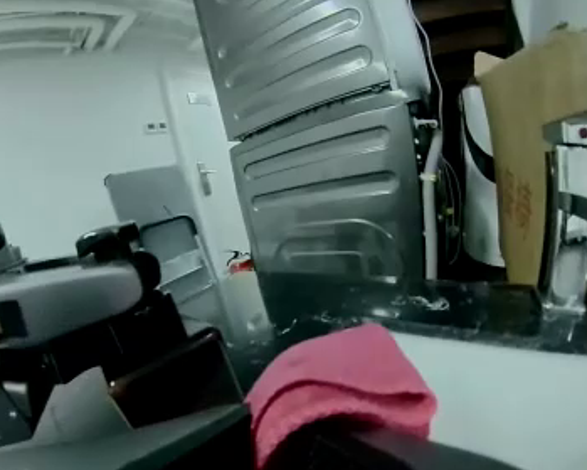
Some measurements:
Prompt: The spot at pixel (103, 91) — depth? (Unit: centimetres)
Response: ~164.1 cm

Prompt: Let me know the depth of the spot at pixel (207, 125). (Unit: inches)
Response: ~97.6 in

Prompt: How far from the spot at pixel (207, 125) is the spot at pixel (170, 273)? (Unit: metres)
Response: ~1.571 m

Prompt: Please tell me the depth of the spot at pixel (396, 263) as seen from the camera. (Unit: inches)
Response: ~22.5 in

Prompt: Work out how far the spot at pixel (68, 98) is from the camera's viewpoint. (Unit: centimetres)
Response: ~141.3 cm

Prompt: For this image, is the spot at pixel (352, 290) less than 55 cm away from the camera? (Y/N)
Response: Y

